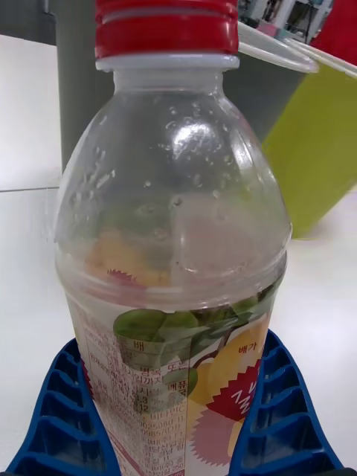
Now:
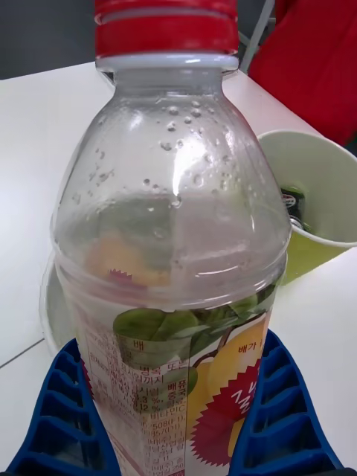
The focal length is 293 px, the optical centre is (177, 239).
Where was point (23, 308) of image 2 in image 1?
[12, 161]
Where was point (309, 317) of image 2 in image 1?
[338, 270]
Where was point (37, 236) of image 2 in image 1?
[51, 124]
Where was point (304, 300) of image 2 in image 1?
[331, 255]
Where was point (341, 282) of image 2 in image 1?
out of view
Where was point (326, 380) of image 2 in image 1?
out of view
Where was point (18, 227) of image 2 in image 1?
[35, 114]
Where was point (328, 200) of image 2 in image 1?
out of view
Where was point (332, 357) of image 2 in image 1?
out of view
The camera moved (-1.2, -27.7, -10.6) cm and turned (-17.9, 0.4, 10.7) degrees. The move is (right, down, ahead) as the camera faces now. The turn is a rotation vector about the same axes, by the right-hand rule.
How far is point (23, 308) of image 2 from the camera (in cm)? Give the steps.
Same point in image 1: (12, 161)
Lens distortion: small
Corrected for the turn = (12, 161) rotated by (17.9, -0.4, -10.7) degrees = (-35, 90)
Parallax in y = 90 - 308 = -218 px
Pixels from centre = 90 - 239 = -149 px
Depth = (focal length · move down - pixels from centre · move ahead) / parallax = (293 · (-27.7) - (-149) · (-10.6)) / (-218) = (-8116.1 - 1579.4) / (-218) = -9695.5 / (-218) = 44.5 cm
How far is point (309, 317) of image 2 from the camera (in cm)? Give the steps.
Same point in image 1: (338, 270)
Lens distortion: small
Corrected for the turn = (338, 270) rotated by (17.9, -0.4, -10.7) degrees = (335, 146)
Parallax in y = 146 - 317 = -171 px
Pixels from centre = 146 - 239 = -93 px
Depth = (focal length · move down - pixels from centre · move ahead) / parallax = (293 · (-27.7) - (-93) · (-10.6)) / (-171) = (-8116.1 - 985.8) / (-171) = -9101.9 / (-171) = 53.2 cm
